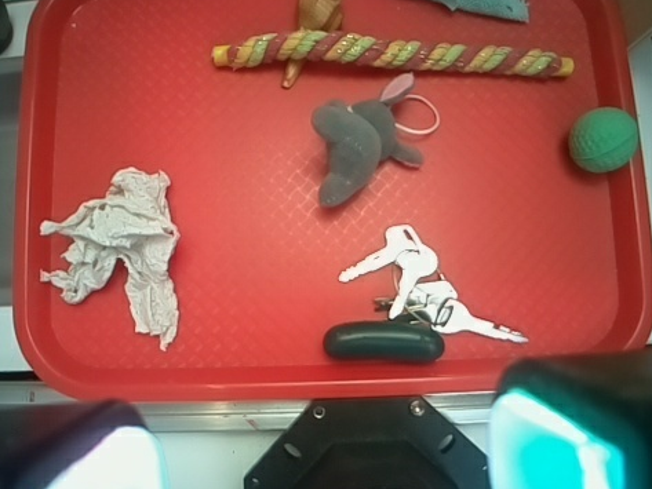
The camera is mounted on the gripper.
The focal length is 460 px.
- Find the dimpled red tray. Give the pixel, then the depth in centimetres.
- (186,343), 29.5cm
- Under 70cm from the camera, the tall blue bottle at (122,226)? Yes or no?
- can't see any tall blue bottle
